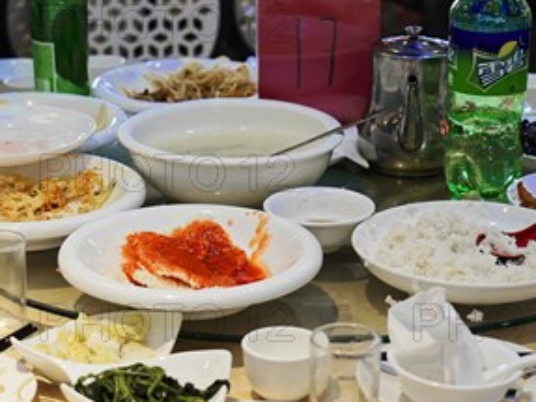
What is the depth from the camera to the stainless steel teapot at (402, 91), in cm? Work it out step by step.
Edges: (410, 25), (403, 176)
Real size parallel to the image plane ≈ 24.1 cm
Size in pixels = √((410 - 403)² + (176 - 25)²) = 151 px
Focal length ≈ 1390 px
Depth = focal length · real size / size in pixels = 1390 · 24.1 / 151 = 221.8 cm
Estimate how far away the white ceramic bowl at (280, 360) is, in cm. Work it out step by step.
Edges: (279, 325), (279, 401)
Real size parallel to the image plane ≈ 8.8 cm
Size in pixels = 401 - 325 = 76 px
Depth = focal length · real size / size in pixels = 1390 · 8.8 / 76 = 160.9 cm
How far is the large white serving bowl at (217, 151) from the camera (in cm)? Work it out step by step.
Edges: (118, 140), (342, 140)
Real size parallel to the image plane ≈ 35.3 cm
Size in pixels = 342 - 118 = 224 px
Depth = focal length · real size / size in pixels = 1390 · 35.3 / 224 = 219.0 cm
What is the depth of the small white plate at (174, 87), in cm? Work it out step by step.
Edges: (92, 91), (256, 68)
Real size parallel to the image plane ≈ 31.0 cm
Size in pixels = √((256 - 92)² + (91 - 68)²) = 166 px
Depth = focal length · real size / size in pixels = 1390 · 31.0 / 166 = 259.6 cm
